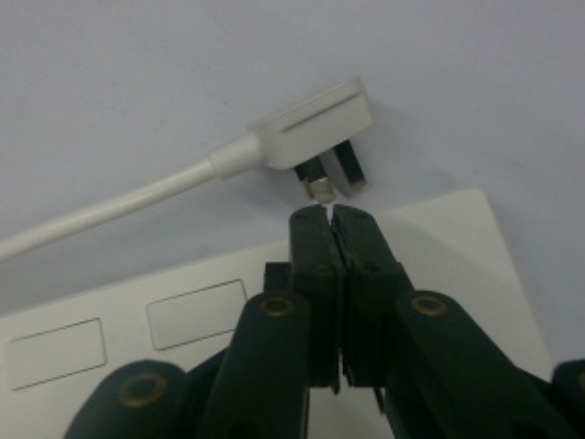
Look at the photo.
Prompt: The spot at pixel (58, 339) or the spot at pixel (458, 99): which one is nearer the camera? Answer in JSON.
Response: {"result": "spot at pixel (58, 339)"}

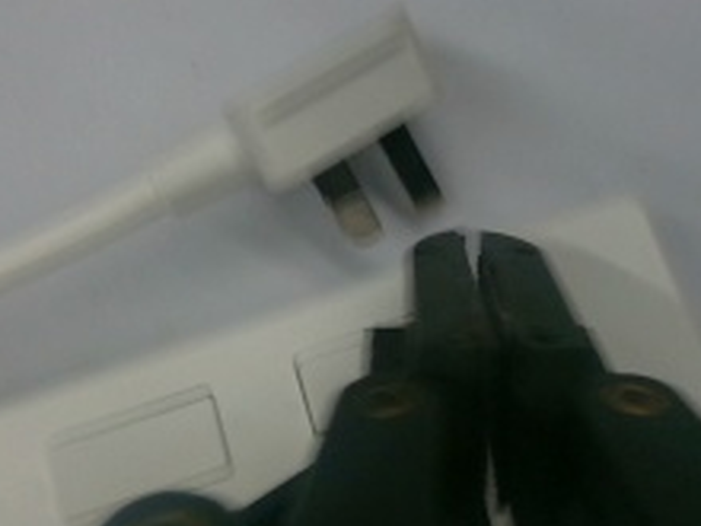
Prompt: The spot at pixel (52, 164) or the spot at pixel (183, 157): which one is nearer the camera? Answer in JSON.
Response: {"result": "spot at pixel (183, 157)"}

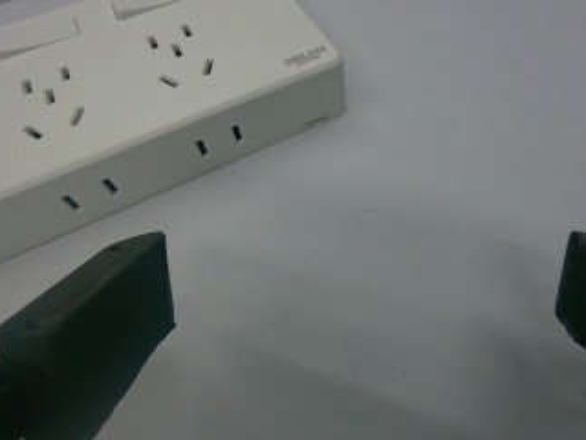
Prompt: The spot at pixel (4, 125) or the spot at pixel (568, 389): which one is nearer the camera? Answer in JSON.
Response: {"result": "spot at pixel (568, 389)"}

